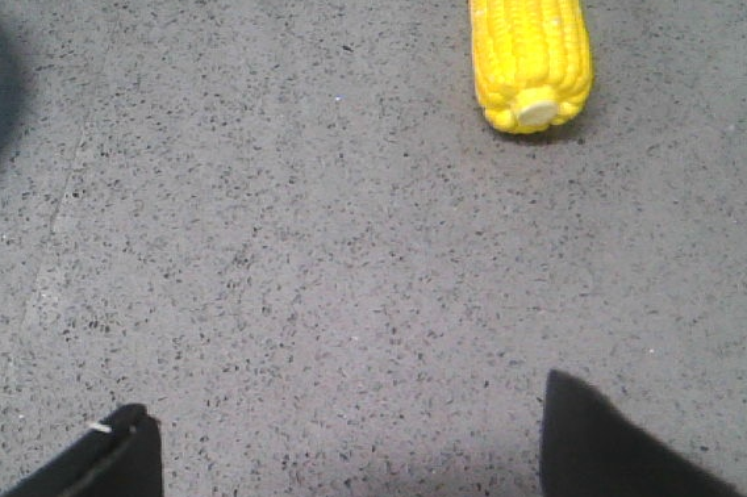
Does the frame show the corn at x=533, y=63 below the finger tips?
No.

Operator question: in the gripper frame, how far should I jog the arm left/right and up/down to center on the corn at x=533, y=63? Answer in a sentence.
To center the corn at x=533, y=63 on the tool axis, the gripper moves 0.08 m right and 0.06 m up.

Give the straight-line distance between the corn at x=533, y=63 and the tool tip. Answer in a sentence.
The Euclidean distance from the gripper fingertips to the corn at x=533, y=63 is 0.21 m.

